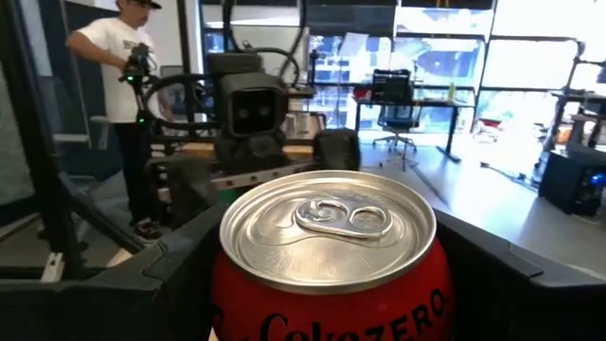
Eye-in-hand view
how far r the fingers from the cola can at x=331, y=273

about 4.4 centimetres

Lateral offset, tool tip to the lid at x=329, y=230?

0.4 centimetres left

